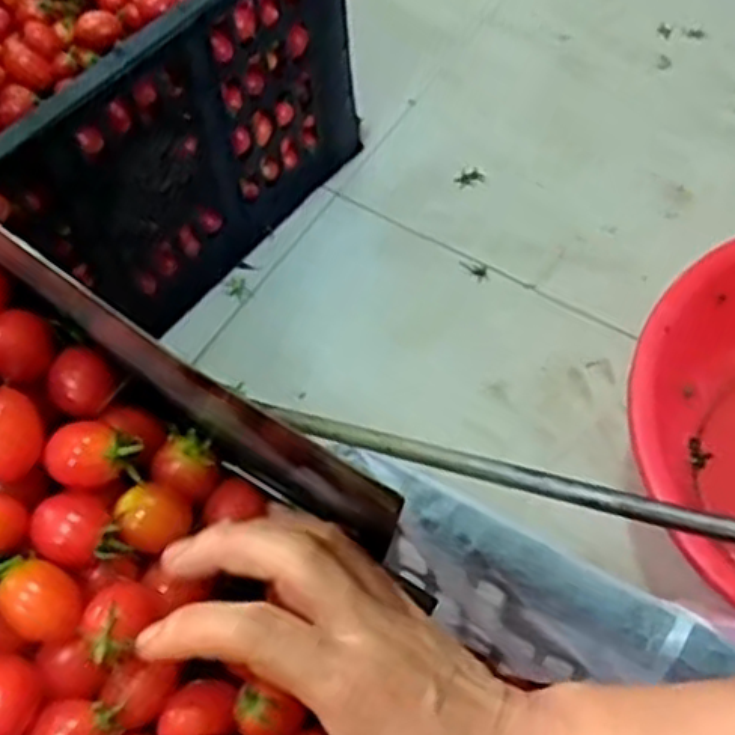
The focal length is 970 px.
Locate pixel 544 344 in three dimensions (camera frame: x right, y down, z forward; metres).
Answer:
(0.153, -0.020, 0.825)

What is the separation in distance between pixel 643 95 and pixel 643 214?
0.476ft

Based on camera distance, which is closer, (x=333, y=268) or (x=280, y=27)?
(x=280, y=27)

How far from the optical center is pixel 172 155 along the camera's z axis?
755 mm

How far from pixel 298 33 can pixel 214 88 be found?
0.307 feet

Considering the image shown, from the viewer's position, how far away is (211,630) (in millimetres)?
297

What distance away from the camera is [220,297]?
85.8 centimetres

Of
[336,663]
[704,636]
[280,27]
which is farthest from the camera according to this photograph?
[280,27]

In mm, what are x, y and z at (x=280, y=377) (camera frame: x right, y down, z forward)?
(-72, 8, 818)

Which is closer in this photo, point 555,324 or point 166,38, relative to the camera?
point 166,38

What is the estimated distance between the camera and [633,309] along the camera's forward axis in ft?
2.784

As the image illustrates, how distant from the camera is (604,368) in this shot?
0.817 metres

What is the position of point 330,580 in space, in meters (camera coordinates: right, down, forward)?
(-0.012, 0.069, 0.314)

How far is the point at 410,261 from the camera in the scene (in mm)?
868

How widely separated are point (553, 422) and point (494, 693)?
18.94 inches

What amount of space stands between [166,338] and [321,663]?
0.575m

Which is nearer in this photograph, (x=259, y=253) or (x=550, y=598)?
(x=550, y=598)

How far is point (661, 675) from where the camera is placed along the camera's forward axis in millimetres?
447

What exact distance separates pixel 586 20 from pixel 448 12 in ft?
0.495

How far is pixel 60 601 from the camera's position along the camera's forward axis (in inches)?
12.59

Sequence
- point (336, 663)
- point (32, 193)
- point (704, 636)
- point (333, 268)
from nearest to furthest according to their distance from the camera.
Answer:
point (336, 663)
point (704, 636)
point (32, 193)
point (333, 268)

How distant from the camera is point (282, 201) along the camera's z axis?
887 millimetres

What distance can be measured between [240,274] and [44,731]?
23.15 inches
